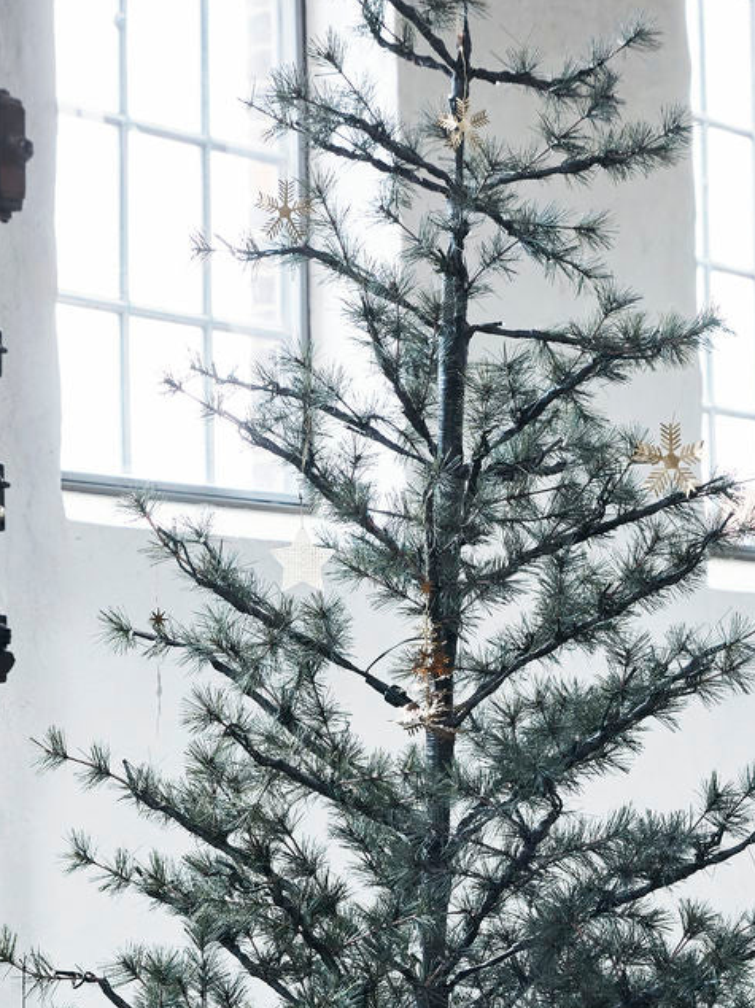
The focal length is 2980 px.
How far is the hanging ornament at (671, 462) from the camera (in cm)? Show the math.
Endpoints: (645, 438), (689, 491)
Actual span ~ 7.6 cm
Apparent span = sqrt((689 - 645)**2 + (491 - 438)**2) = 69 px
Distance = focal length * actual span / apparent span = 2980 * 7.6 / 69 = 328.2 cm
